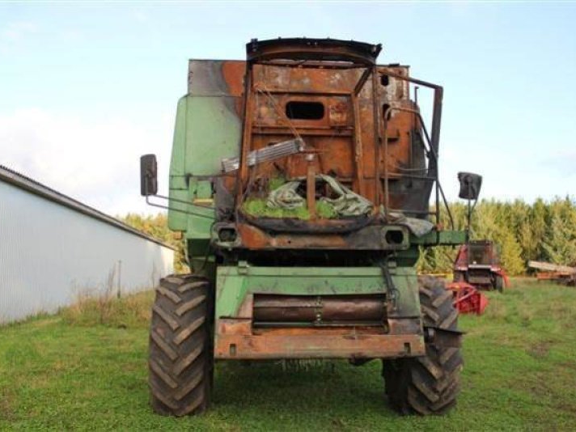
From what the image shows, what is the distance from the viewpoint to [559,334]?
1219cm

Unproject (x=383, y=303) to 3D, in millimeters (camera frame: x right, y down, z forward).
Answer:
(815, 753, 5622)

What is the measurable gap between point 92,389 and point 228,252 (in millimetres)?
2611

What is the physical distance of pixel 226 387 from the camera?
7.27 meters

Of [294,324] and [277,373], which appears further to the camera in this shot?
[277,373]

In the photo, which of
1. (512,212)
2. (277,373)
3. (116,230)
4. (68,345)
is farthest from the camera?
(512,212)

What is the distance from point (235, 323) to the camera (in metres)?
5.38

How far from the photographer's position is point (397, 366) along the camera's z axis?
6.07 meters

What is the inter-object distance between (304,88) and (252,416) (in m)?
3.55

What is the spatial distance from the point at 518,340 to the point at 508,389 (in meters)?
4.34

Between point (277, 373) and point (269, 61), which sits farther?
point (277, 373)

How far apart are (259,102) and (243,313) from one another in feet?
8.75

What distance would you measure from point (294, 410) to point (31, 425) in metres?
2.35

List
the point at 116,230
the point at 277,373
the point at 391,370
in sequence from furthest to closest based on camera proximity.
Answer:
the point at 116,230, the point at 277,373, the point at 391,370

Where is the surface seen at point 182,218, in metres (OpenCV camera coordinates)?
(-1.08, 0.02, 6.70)

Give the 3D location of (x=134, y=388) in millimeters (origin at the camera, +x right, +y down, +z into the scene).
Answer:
(-1683, 1896, 7206)

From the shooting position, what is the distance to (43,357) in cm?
938

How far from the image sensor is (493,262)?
26.3m

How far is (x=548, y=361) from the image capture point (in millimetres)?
9315

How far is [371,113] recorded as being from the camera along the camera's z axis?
7.17 metres

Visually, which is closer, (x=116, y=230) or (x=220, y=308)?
(x=220, y=308)

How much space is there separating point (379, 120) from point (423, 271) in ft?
107

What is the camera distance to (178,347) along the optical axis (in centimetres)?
550
